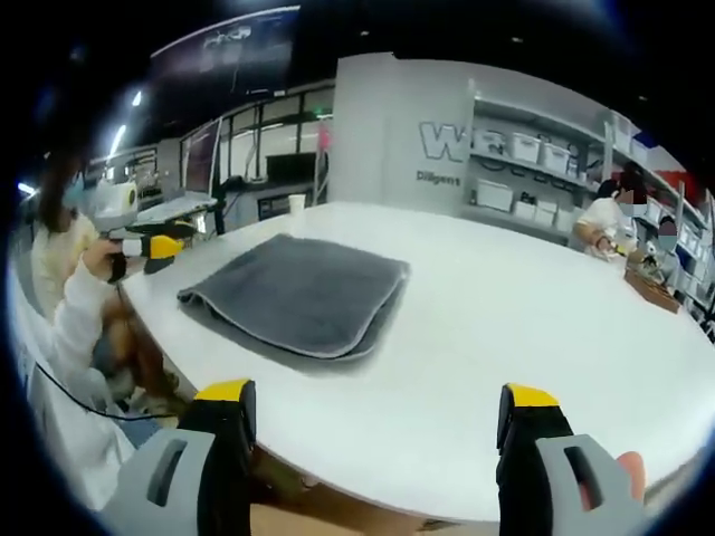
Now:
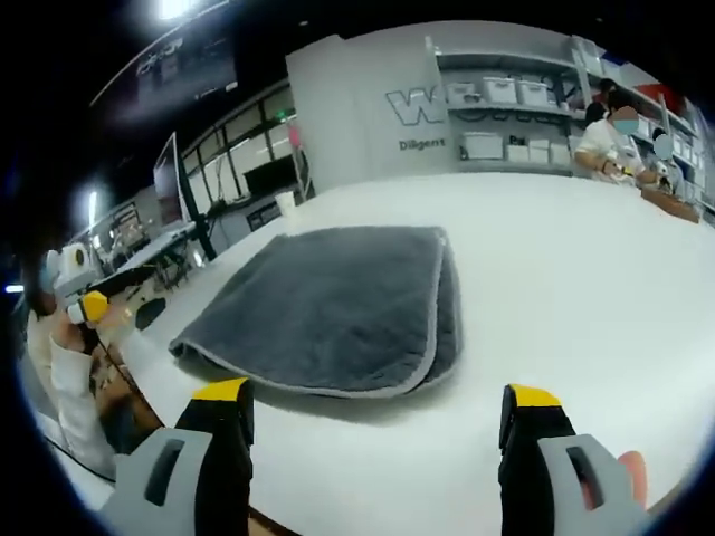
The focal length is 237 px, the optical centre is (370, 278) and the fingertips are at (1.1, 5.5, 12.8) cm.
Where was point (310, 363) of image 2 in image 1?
[279, 329]
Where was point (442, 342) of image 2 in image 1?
[365, 339]
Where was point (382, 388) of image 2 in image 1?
[316, 352]
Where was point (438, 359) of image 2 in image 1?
[356, 347]
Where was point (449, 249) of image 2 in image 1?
[406, 282]
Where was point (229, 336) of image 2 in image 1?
[228, 298]
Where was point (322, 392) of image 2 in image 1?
[281, 345]
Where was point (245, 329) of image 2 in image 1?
[240, 296]
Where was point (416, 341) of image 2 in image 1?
[350, 334]
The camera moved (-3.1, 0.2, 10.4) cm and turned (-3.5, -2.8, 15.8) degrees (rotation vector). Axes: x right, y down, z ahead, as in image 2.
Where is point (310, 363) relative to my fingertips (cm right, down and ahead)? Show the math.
In image 1: (279, 329)
Lens distortion: small
Corrected for the turn = (279, 329) rotated by (3.5, 2.8, -15.8) degrees = (308, 334)
Parallax in y = 334 - 363 = -29 px
Pixels from centre = 334 - 278 = 56 px
Depth = (focal length · move down - pixels from centre · move ahead) / parallax = (237 · 0.2 - 56 · 10.4) / (-29) = (47.4 - 582.4) / (-29) = -535 / (-29) = 18.4 cm
Right of the camera ≈ -5.0 cm
Down from the camera ≈ 7.1 cm
Offset = (right, down, depth) - fingertips = (-5.0, 7.1, 18.4) - (1.1, 5.5, 12.8) = (-6.1, 1.6, 5.6) cm
Would the fingertips close on that exact spot? no
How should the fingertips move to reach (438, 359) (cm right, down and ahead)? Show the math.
In image 1: (356, 347)
Lens distortion: too large to triangulate
Depth ≈ 16.1 cm
Right of the camera ≈ 5.0 cm
Down from the camera ≈ 5.9 cm
Offset = (right, down, depth) - fingertips = (5.0, 5.9, 16.1) - (1.1, 5.5, 12.8) = (3.9, 0.4, 3.3) cm
Would the fingertips close on that exact spot? no
